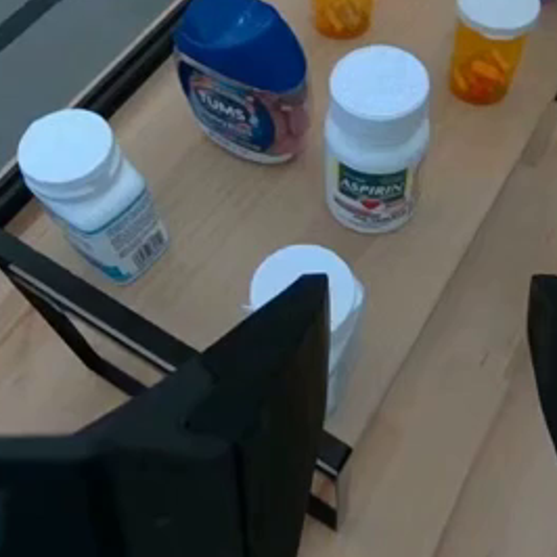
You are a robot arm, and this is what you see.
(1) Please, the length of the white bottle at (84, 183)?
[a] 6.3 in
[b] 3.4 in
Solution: b
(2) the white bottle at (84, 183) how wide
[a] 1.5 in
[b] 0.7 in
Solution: a
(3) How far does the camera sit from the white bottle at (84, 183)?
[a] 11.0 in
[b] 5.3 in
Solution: a
